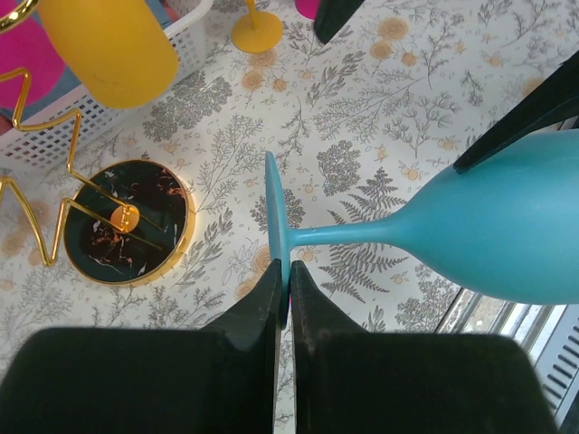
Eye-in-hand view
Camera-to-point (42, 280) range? 16.4 in
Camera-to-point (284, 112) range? 17.9 in
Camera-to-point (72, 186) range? 17.8 in
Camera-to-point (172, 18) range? 18.0 in
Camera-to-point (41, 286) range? 16.3 in
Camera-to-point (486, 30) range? 18.2 in
